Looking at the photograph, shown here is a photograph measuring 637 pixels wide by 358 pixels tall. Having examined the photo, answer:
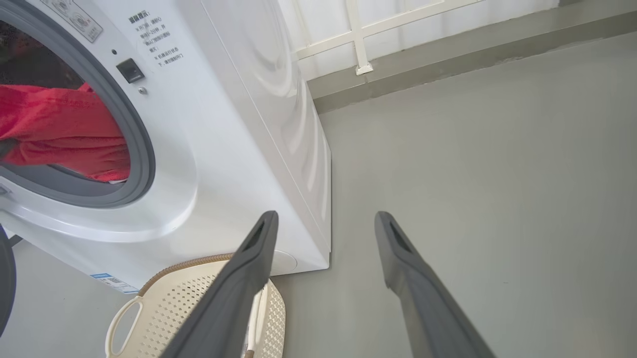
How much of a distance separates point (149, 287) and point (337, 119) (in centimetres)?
75.7

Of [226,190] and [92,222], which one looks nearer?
[226,190]

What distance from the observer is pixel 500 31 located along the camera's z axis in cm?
82.4

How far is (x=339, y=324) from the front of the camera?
42.5 centimetres

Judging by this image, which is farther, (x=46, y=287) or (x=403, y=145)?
(x=46, y=287)

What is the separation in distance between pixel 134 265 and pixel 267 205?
0.375 meters

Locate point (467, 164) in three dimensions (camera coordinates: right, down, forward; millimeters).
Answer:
(358, -38, 575)

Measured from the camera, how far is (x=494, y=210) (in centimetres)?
47.4

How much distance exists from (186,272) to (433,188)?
56.3 centimetres

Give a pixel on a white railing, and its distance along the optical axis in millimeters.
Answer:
(359, 34), 924 millimeters

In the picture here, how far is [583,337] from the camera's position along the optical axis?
302 mm

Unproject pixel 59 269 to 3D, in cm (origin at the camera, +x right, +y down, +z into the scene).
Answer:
(-93.7, 32.6, 85.0)

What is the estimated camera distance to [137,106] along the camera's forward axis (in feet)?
0.918

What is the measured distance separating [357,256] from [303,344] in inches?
7.35

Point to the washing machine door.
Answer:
(5, 284)

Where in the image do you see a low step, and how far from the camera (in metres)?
[447, 54], 0.846 metres

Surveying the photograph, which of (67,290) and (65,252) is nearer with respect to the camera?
(65,252)

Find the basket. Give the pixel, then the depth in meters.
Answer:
[164, 308], 0.484 meters

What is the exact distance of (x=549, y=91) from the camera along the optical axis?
2.083ft

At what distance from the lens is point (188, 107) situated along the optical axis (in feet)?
0.853

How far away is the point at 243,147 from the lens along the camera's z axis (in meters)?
0.292
